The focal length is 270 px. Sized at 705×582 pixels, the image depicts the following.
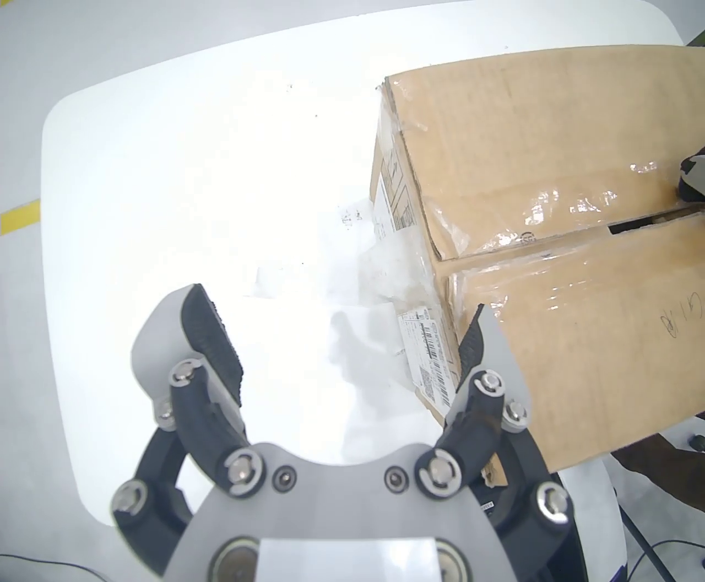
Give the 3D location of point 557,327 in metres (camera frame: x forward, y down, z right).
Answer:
(0.134, 0.017, 0.112)

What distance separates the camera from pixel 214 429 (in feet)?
0.215

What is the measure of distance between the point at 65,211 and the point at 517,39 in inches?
25.49

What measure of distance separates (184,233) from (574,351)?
1.252 ft

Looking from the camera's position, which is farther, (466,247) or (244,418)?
(244,418)

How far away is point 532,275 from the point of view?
0.134 meters

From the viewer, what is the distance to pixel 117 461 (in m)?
0.299

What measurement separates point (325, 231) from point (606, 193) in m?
0.244

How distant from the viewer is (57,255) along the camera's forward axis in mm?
317

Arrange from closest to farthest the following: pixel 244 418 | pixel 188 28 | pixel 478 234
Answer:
pixel 478 234 < pixel 244 418 < pixel 188 28

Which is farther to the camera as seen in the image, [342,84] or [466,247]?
[342,84]

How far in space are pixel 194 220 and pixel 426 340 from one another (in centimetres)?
30.1

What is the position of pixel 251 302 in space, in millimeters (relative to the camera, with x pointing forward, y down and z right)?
(308, 10, -108)

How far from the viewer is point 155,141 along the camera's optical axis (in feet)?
1.068

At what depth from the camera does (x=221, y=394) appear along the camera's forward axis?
0.081 meters

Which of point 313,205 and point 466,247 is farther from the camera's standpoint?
point 313,205

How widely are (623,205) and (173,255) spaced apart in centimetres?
40.7

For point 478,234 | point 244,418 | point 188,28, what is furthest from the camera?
point 188,28

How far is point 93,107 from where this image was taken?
0.331m

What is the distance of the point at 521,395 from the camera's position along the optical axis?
8.5cm

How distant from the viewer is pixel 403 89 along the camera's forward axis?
0.489 feet

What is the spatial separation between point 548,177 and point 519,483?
0.497 feet

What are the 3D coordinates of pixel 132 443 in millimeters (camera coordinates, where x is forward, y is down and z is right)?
(300, 180, -255)
